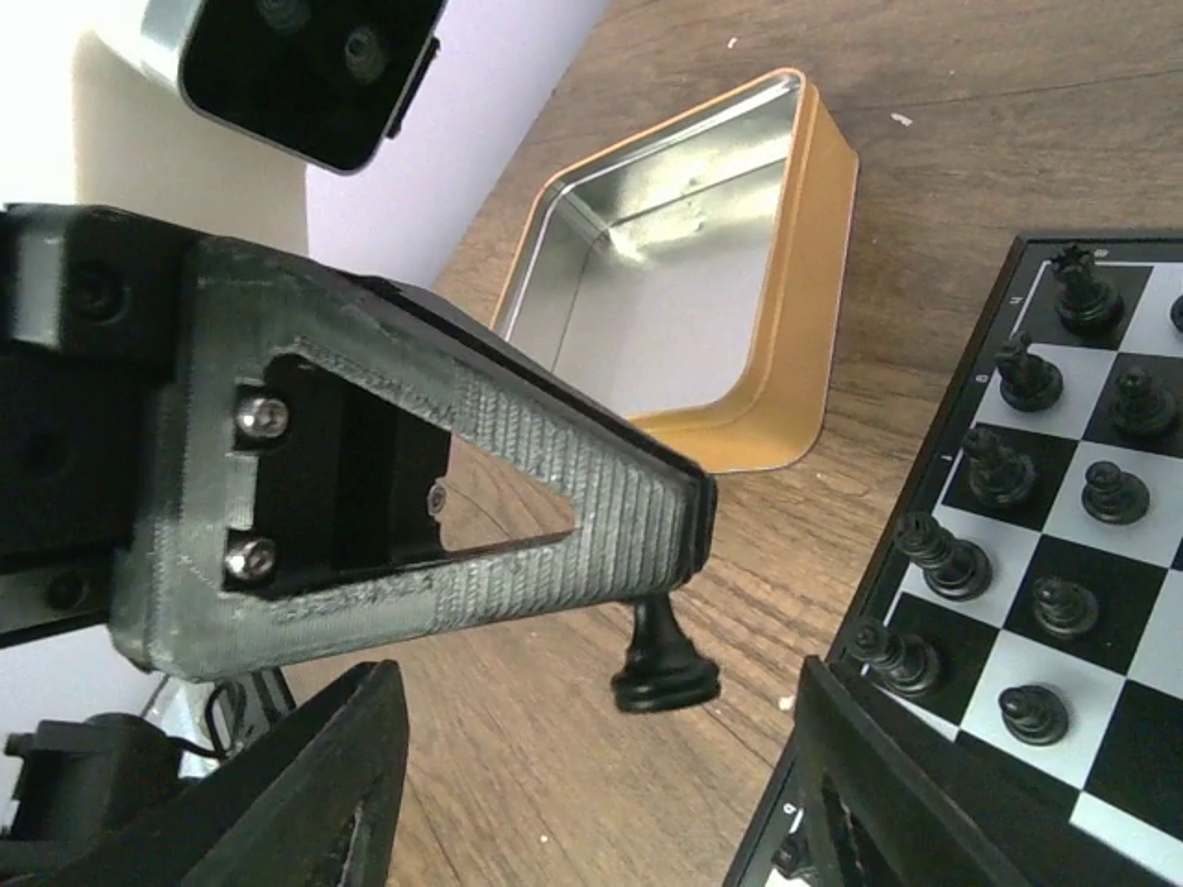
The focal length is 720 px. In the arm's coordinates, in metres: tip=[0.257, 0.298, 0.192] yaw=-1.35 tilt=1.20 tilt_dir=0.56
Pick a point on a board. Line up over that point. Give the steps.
Board: at (1111, 777)
Going straight down, the gripper lands at: (618, 710)
Gap right in the image ~ 0.035 m
Gap up in the image ~ 0.012 m (measured parallel to the ground, though from here the point appears below the landing spot)
Image right, in the arm's axes = (cos(yaw), sin(yaw)) = (cos(-1.35), sin(-1.35)) = (0.219, -0.976)
Image up, in the arm's axes = (-sin(yaw), cos(yaw)) = (0.976, 0.219)
Move = gap right * image right + gap up * image up = 0.035 * (0.219, -0.976) + 0.012 * (0.976, 0.219) = (0.019, -0.032) m
Goal = tip + move = (0.257, 0.298) + (0.019, -0.032) = (0.276, 0.266) m
Distance to move = sqrt(0.019**2 + (-0.032)**2) = 0.037 m
Lined up before moving (within 0.02 m)? 0.037 >= 0.02, so no
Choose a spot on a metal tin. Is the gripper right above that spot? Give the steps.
Metal tin: at (675, 281)
Going straight down, the gripper lands at: (618, 710)
Gap right in the image ~ -0.082 m (measured parallel to the ground, though from here the point appears right of the landing spot)
Gap up in the image ~ 0.288 m
Image right, in the arm's axes = (cos(yaw), sin(yaw)) = (cos(-1.35), sin(-1.35)) = (0.219, -0.976)
Image up, in the arm's axes = (-sin(yaw), cos(yaw)) = (0.976, 0.219)
Move = gap right * image right + gap up * image up = -0.082 * (0.219, -0.976) + 0.288 * (0.976, 0.219) = (0.263, 0.143) m
Goal = tip + move = (0.257, 0.298) + (0.263, 0.143) = (0.520, 0.441) m
Distance to move = sqrt(0.263**2 + 0.143**2) = 0.299 m
Lined up (within 0.02 m)? 0.299 >= 0.02, so no
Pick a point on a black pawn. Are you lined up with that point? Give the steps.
Black pawn: at (1115, 494)
Going straight down, the gripper lands at: (618, 710)
Gap right in the image ~ 0.064 m
Gap up in the image ~ 0.078 m
Image right, in the arm's axes = (cos(yaw), sin(yaw)) = (cos(-1.35), sin(-1.35)) = (0.219, -0.976)
Image up, in the arm's axes = (-sin(yaw), cos(yaw)) = (0.976, 0.219)
Move = gap right * image right + gap up * image up = 0.064 * (0.219, -0.976) + 0.078 * (0.976, 0.219) = (0.090, -0.045) m
Goal = tip + move = (0.257, 0.298) + (0.090, -0.045) = (0.347, 0.253) m
Distance to move = sqrt(0.090**2 + (-0.045)**2) = 0.101 m
Lined up (within 0.02 m)? 0.101 >= 0.02, so no
